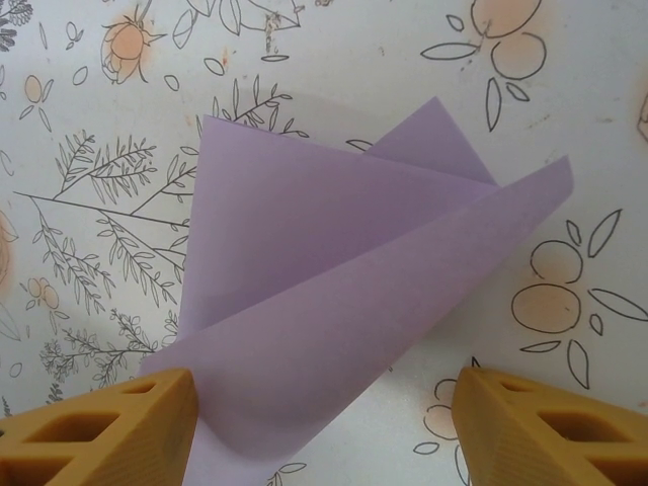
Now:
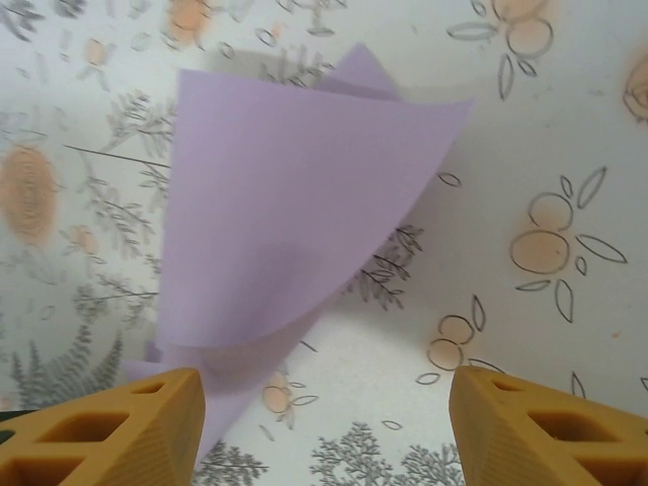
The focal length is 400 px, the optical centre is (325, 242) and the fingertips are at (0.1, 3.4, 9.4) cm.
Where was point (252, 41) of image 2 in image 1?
[199, 70]
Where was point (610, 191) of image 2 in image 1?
[627, 238]
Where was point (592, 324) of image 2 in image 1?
[613, 391]
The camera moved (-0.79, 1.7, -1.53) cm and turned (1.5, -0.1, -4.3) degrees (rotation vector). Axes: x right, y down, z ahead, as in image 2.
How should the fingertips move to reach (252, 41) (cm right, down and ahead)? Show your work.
In image 1: (199, 70)
Lens distortion: small
Without the rotation = (199, 70) rotated by (-1.5, 0.1, 4.3) degrees = (214, 74)
Disparity in x = 214 - 252 = -38 px
Pixels from centre = 214 - 325 = -111 px
Depth = (focal length * move right - pixels from centre * move ahead) / disparity = (400 * (-0.79) - (-111) * (-1.53)) / (-38) = (-316 - 169.83) / (-38) = -485.83 / (-38) = 12.8 cm
Right of the camera = (x - centre x) * depth / focal length = (252 - 325) * 12.8 / 400 = -2.3 cm
Down from the camera = (y - centre y) * depth / focal length = (41 - 242) * 12.8 / 400 = -6.4 cm
Offset = (right, down, depth) - fingertips = (-2.3, -6.4, 12.8) - (0.1, 3.4, 9.4) = (-2.4, -9.8, 3.4) cm
Would closing now pinch that exact spot? no
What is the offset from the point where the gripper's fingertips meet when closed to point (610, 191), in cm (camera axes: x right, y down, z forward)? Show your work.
In image 1: (627, 238)
Lens distortion: small
Without the rotation = (627, 238) rotated by (-1.5, 0.1, 4.3) degrees = (627, 271)
Disparity in y = 271 - 191 = 80 px
Pixels from centre = 271 - 242 = 29 px
Depth = (focal length * move down - pixels from centre * move ahead) / disparity = (400 * 1.7 - 29 * (-1.53)) / 80 = (680 - (-44.37)) / 80 = 724.37 / 80 = 9.1 cm
Right of the camera = (x - centre x) * depth / focal length = (610 - 325) * 9.1 / 400 = 6.5 cm
Down from the camera = (y - centre y) * depth / focal length = (191 - 242) * 9.1 / 400 = -1.2 cm
Offset = (right, down, depth) - fingertips = (6.5, -1.2, 9.1) - (0.1, 3.4, 9.4) = (6.4, -4.6, -0.3) cm
Would closing now pinch that exact spot? no
